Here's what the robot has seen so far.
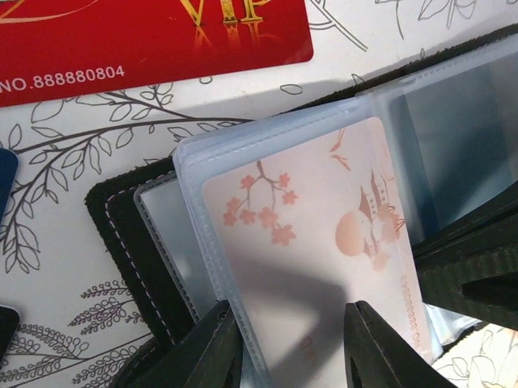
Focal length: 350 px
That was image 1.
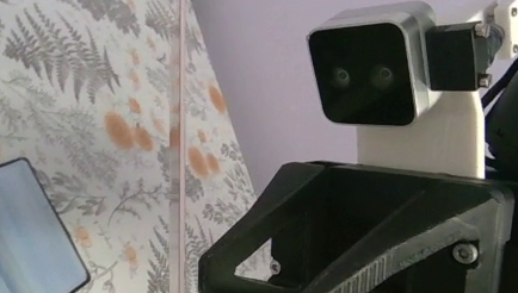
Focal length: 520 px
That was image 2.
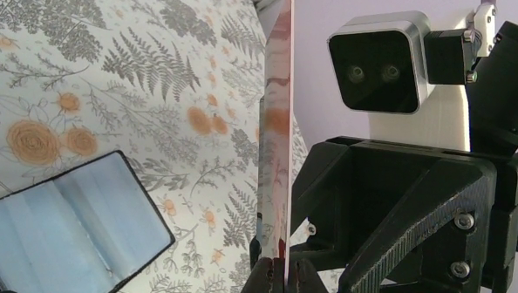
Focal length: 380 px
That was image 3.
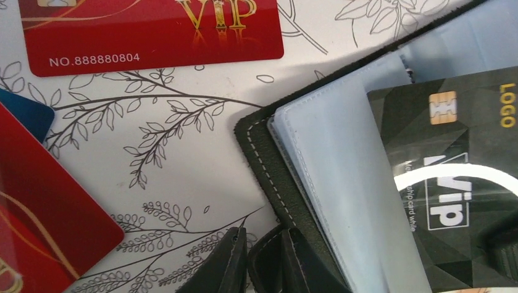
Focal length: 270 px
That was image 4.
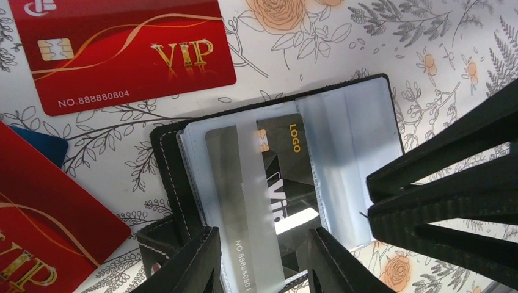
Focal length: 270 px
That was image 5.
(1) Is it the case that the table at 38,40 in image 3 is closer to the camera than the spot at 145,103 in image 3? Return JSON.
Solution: {"estimate": true}
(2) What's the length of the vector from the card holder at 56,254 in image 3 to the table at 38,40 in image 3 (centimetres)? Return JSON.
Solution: {"estimate_cm": 19.8}
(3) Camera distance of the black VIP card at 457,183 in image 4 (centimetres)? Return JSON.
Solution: {"estimate_cm": 9.9}
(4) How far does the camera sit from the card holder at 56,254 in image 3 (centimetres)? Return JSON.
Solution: {"estimate_cm": 27.4}
